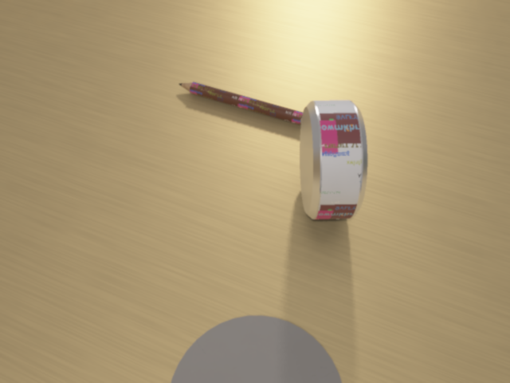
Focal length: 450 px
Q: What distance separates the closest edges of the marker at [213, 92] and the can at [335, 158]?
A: 0.041 metres
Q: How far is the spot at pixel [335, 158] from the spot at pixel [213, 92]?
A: 0.183 metres
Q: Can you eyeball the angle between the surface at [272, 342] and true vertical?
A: 90°
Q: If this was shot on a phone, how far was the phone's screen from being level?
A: 39°
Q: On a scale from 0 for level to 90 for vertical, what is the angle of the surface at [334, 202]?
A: 84°
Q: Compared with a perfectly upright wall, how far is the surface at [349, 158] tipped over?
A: 47°
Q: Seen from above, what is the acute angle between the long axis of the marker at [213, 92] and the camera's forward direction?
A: 67°
